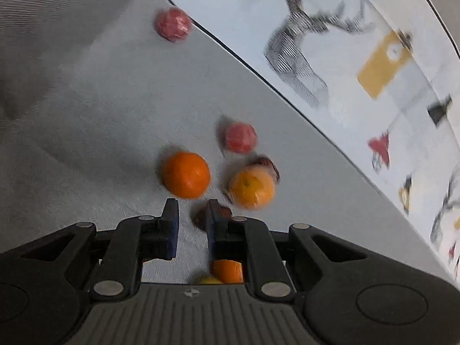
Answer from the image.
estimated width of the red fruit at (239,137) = 3.1 cm
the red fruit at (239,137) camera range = 25.8 cm
